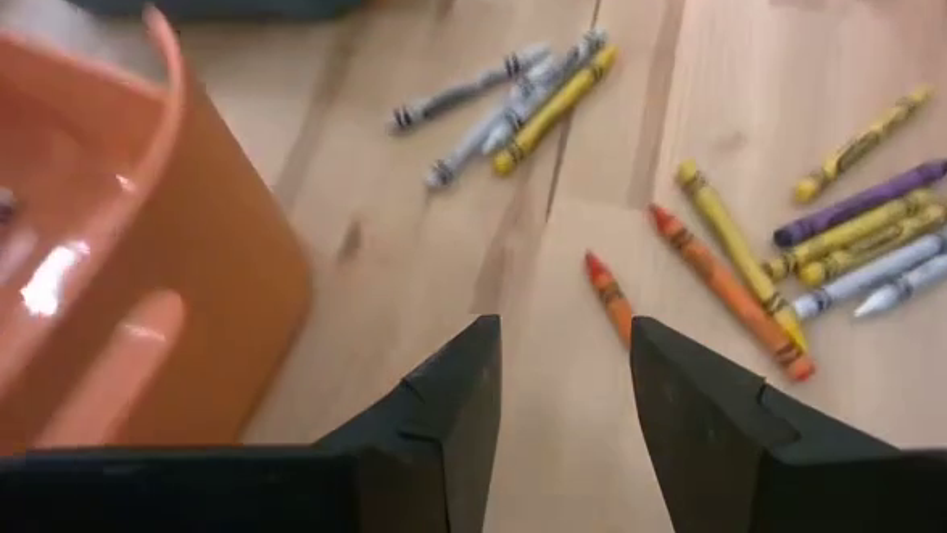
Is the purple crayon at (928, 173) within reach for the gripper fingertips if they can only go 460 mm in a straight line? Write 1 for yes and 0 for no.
1

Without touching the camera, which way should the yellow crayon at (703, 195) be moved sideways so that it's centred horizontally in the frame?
left

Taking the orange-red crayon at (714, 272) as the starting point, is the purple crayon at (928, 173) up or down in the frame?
up

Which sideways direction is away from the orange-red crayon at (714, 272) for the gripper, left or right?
left

